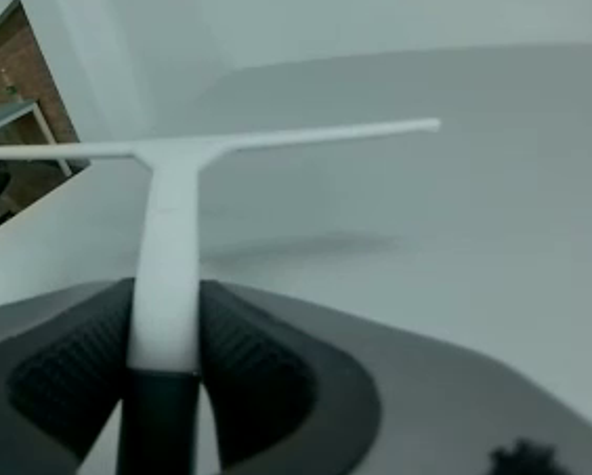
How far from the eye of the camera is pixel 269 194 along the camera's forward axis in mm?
425

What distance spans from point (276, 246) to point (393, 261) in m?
0.117

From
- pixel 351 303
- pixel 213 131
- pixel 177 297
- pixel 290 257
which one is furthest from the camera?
pixel 213 131

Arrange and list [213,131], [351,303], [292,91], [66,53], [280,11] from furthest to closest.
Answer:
[66,53] > [280,11] > [292,91] > [213,131] > [351,303]

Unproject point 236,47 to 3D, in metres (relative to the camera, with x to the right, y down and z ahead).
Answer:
(-0.162, -0.610, 0.906)

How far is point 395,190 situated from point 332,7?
629 mm

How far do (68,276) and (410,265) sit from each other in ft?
1.251

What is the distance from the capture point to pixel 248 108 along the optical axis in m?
0.665

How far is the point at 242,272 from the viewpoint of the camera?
336mm

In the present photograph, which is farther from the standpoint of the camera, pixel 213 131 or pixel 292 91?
pixel 292 91

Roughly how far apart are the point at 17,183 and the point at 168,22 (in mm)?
2675

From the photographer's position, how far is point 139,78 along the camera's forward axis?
46.02 inches

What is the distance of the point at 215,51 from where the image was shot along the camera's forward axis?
0.943 metres

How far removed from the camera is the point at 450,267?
306mm

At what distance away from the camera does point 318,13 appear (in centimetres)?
75.2

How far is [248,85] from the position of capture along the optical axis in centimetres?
79.8

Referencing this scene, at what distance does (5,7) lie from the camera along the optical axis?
3.318ft

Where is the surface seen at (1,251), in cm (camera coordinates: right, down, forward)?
(-46.2, 6.2, 38.6)

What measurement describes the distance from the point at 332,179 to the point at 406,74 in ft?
1.273

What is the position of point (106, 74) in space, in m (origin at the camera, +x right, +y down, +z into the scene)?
(-0.821, -0.700, 1.102)

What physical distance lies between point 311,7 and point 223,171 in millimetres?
599

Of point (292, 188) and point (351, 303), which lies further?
point (292, 188)

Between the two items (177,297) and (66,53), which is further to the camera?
(66,53)
